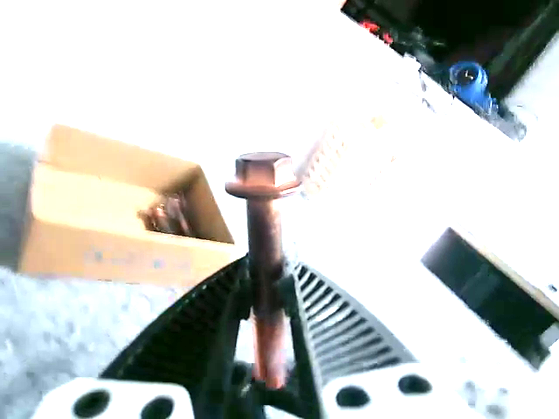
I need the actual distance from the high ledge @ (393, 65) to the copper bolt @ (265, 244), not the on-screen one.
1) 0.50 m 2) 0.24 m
1)
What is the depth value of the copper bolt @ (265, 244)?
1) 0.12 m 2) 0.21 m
1)
